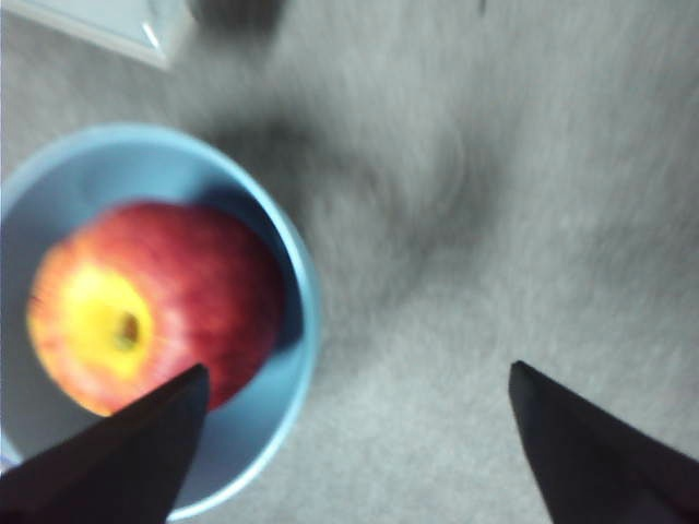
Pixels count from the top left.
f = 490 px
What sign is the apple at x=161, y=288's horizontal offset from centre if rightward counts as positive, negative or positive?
negative
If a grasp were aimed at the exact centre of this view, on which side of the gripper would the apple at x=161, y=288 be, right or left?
left
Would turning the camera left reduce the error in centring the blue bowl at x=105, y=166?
yes
